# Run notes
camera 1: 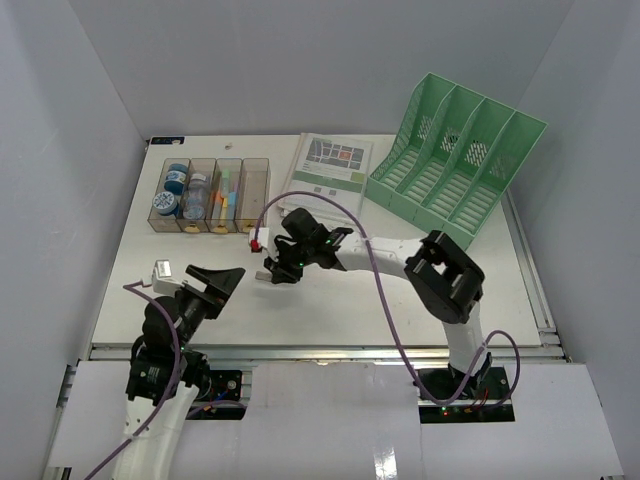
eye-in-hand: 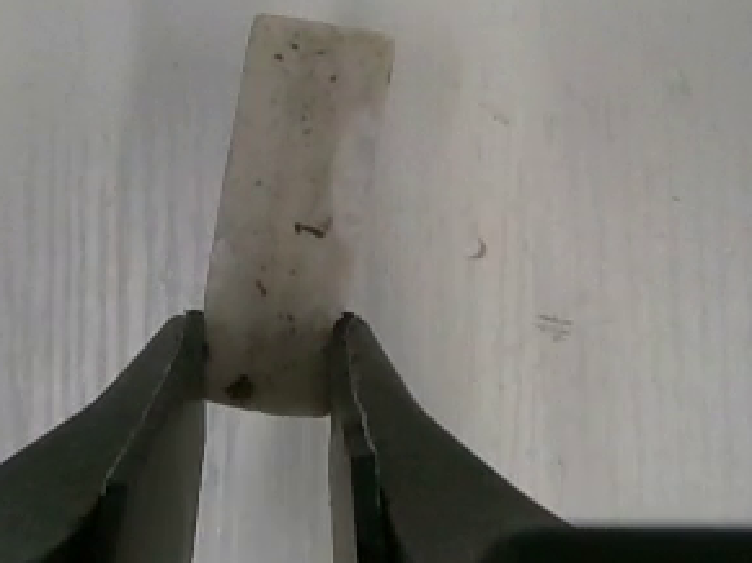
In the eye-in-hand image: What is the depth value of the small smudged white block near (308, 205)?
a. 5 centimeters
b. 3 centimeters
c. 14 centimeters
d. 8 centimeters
c
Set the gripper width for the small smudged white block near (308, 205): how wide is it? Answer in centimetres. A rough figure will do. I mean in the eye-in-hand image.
2 centimeters
